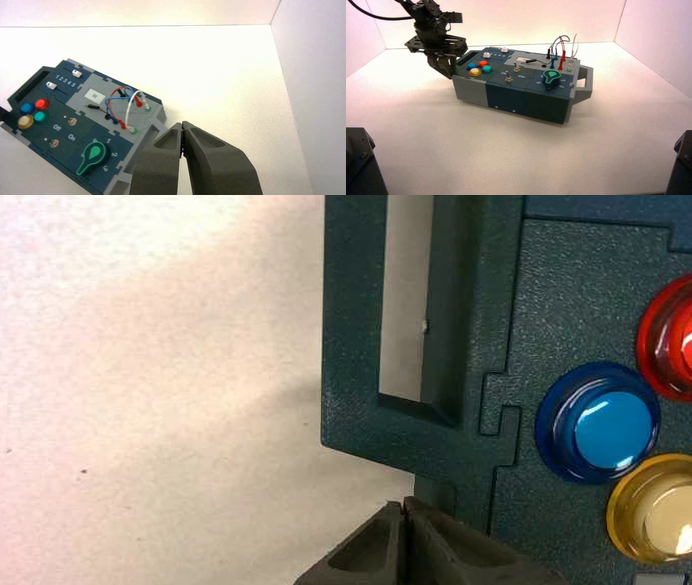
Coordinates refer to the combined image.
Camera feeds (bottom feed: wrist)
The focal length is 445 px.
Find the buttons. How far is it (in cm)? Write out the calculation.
Location: (611, 427)
Opposite edges: (546, 466), (645, 381)
Span in the image = √((645 − 546)² + (466 − 381)²) = 130 px
True span ≈ 3.2 cm
Distance = focal length × true span / span in the image = 445 × 3.2 / 130 = 11.0 cm
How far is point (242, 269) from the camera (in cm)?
18.6
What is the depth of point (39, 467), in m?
0.201
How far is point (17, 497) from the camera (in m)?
0.204
